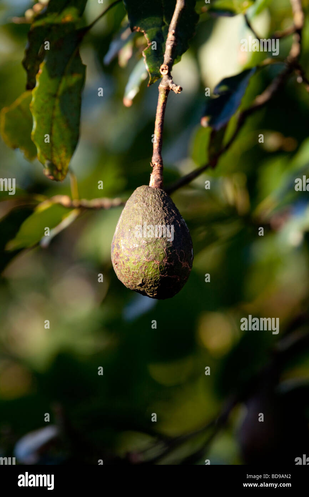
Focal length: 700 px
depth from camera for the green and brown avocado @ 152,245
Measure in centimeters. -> Roughly 55.1 centimeters.
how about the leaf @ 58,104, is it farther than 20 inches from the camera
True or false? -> true
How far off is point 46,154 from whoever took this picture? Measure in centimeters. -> Looks like 70.1 centimeters.
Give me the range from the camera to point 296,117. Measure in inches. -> Roughly 41.5 inches from the viewpoint.
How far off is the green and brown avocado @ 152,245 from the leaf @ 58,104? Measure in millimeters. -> Estimated: 229 millimeters.
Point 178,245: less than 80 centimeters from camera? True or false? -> true
